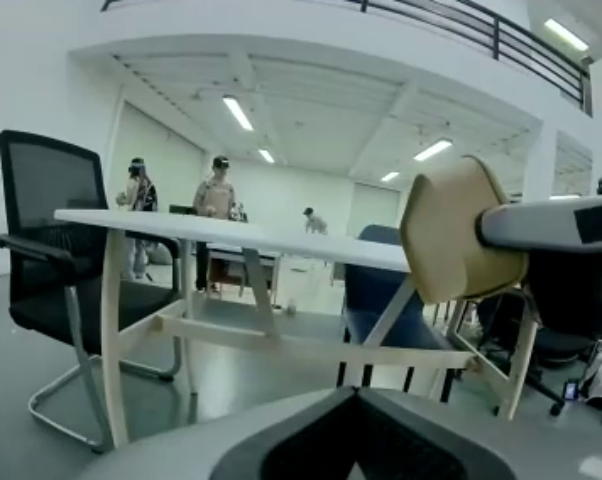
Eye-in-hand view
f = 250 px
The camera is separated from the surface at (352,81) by 2.78 metres.
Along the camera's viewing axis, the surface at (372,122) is 3.69 metres out.
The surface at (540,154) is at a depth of 1.93 metres.
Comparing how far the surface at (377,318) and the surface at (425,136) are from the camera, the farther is the surface at (425,136).
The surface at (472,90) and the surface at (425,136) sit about 1.90 metres from each other.
